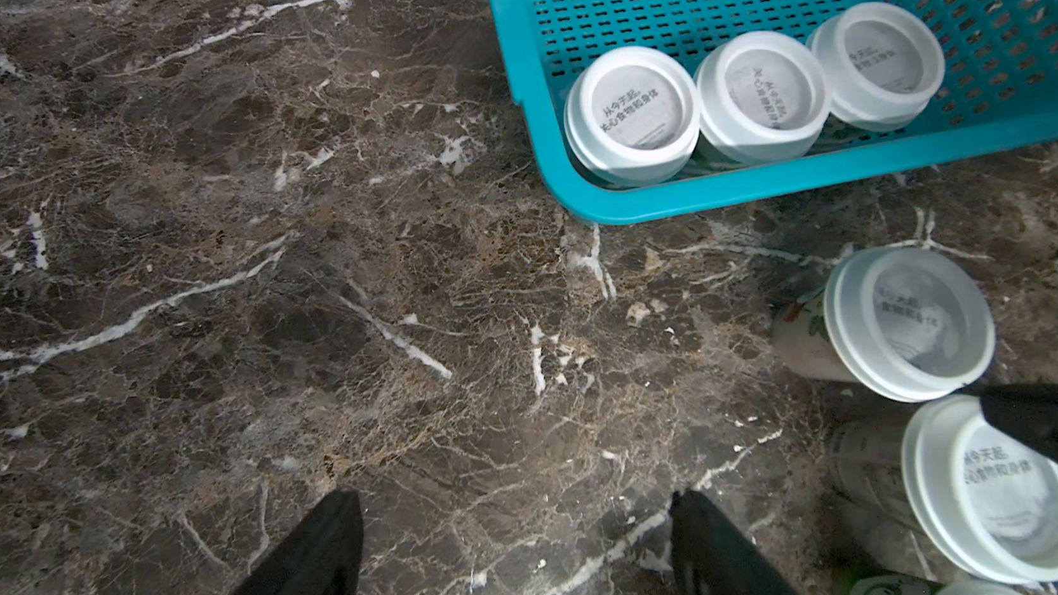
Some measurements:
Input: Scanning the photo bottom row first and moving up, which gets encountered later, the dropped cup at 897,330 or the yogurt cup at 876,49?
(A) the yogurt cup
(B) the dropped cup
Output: (A)
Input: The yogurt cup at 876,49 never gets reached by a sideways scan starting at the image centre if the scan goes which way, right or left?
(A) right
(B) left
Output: (B)
